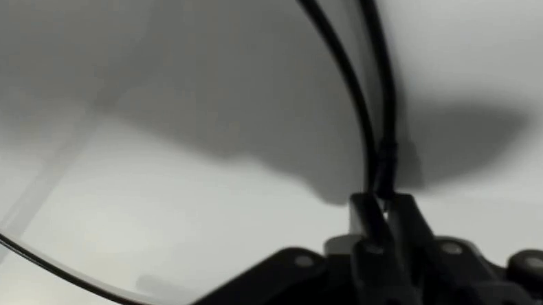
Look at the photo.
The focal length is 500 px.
Of point (297, 162) and point (55, 187), the lower depth value goes to point (297, 162).
Of point (62, 211) and point (449, 83), the shallower in depth is point (449, 83).
The distance from the camera to point (443, 189) is one hundred seventy-one millimetres.
The z-distance from the camera to point (168, 23) is one hundred fifty millimetres.
Taking depth into account, point (55, 187) and point (443, 189) are one hundred sixty-four millimetres apart.
From the lens, point (497, 51) is about one hundred thirty-one millimetres away.
